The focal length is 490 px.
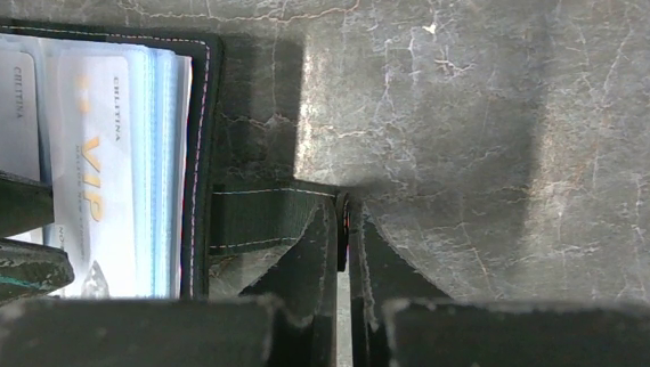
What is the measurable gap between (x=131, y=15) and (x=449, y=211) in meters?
0.121

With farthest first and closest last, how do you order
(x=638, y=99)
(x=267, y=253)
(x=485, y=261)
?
(x=267, y=253), (x=485, y=261), (x=638, y=99)

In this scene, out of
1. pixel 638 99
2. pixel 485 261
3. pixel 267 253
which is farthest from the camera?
pixel 267 253

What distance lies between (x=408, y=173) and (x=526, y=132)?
35 mm

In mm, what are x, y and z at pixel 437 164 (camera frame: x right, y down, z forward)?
(33, -6, 144)

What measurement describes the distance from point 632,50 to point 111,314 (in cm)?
13.5

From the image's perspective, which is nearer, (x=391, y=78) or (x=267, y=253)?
(x=391, y=78)

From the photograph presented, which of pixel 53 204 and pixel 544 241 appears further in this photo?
pixel 53 204

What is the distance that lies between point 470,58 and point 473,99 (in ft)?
0.038

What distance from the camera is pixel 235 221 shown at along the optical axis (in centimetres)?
15.5

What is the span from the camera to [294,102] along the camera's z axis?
15.3cm

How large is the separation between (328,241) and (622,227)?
8.4cm

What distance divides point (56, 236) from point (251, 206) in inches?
2.96

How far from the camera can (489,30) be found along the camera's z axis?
131 millimetres

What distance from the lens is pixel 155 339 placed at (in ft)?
0.112

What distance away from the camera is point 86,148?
0.156 m

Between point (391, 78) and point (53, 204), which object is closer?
point (391, 78)

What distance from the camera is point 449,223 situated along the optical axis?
0.481ft

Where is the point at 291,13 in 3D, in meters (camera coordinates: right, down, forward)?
(-0.010, -0.051, 0.147)

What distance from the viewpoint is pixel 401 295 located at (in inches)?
3.13

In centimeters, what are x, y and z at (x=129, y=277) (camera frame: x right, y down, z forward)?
(-6.1, 2.9, 15.8)

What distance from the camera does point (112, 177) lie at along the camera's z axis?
0.152 m

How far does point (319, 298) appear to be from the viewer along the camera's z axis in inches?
3.13
